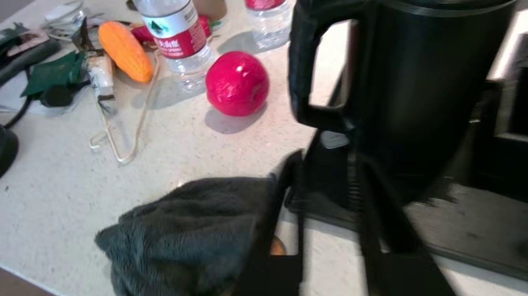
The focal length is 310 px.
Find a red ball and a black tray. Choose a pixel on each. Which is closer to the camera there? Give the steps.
Red ball: at (237, 83), depth ≈ 36.1 cm
Black tray: at (496, 237), depth ≈ 29.5 cm
Comparison: 29.5 < 36.1
Answer: black tray
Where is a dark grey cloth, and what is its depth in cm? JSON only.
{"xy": [187, 242], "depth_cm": 28.2}
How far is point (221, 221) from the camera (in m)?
0.292
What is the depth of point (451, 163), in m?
0.340
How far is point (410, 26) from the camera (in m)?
0.203
